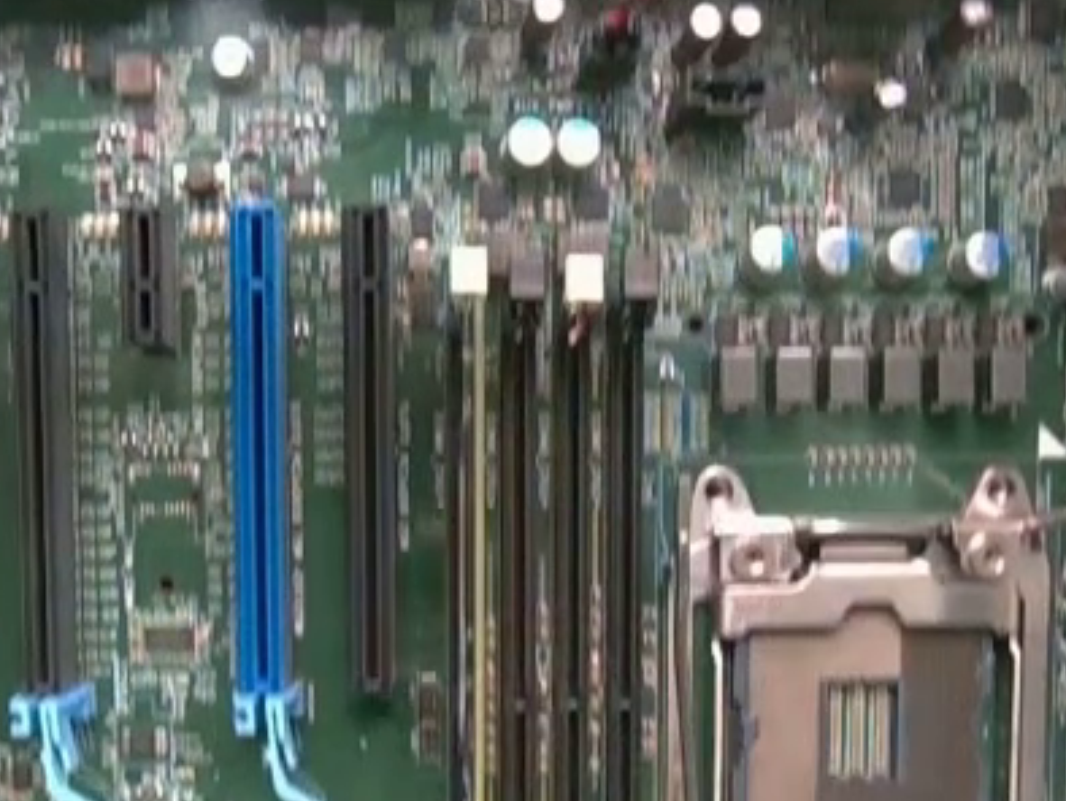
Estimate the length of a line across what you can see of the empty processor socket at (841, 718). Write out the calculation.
Actual size ~ 6.8 cm
Opposite edges: (712, 722), (1045, 713)
Size in pixels = sqrt((1045 - 712)**2 + (722 - 713)**2) = 333 px
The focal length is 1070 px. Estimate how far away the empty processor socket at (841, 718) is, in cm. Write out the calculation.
Depth = focal length * actual size / size in pixels = 1070 * 6.8 / 333 = 21.8 cm
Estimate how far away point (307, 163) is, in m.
0.205
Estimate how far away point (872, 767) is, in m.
0.210
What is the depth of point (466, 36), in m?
0.204
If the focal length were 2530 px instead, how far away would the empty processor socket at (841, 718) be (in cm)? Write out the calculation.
Depth = focal length * actual size / size in pixels = 2530 * 6.8 / 333 = 51.7 cm
